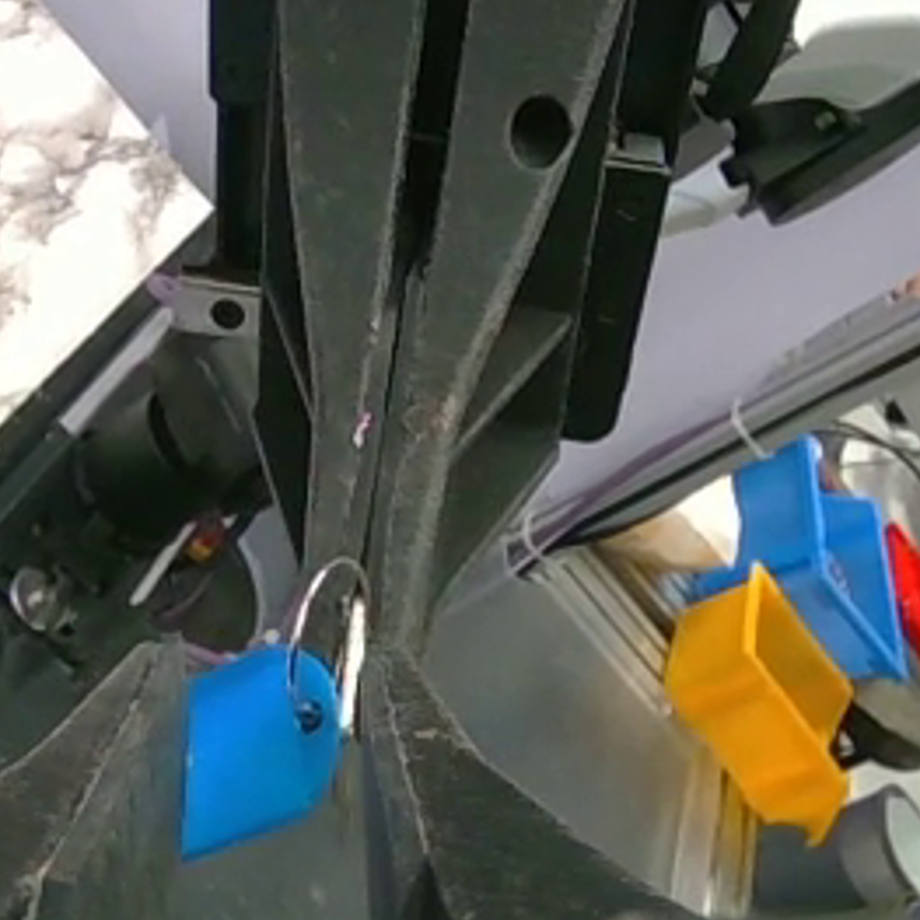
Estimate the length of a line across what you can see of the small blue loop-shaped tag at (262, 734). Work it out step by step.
True span ~ 2.2 cm
Edges: (262, 648), (262, 834)
Apparent span = 834 - 648 = 186 px
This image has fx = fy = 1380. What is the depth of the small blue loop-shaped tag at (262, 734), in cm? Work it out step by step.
Distance from the camera = focal length * true span / apparent span = 1380 * 2.2 / 186 = 16.3 cm
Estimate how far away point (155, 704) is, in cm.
12.5
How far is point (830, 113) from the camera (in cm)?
51.8
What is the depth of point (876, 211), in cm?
78.4
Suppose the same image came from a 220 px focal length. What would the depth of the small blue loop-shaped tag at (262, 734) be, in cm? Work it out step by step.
Distance from the camera = focal length * true span / apparent span = 220 * 2.2 / 186 = 2.6 cm
